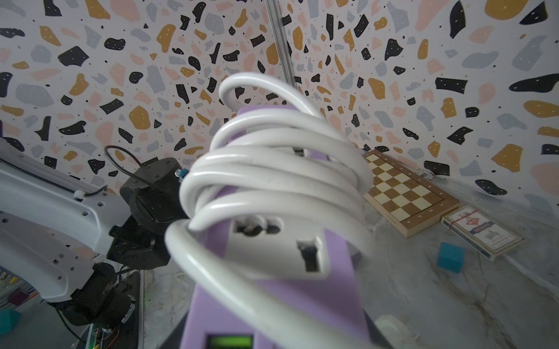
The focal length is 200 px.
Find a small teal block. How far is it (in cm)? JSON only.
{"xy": [451, 253], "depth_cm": 32.2}
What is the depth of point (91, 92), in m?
0.535
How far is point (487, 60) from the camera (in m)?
0.332
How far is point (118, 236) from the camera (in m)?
0.248
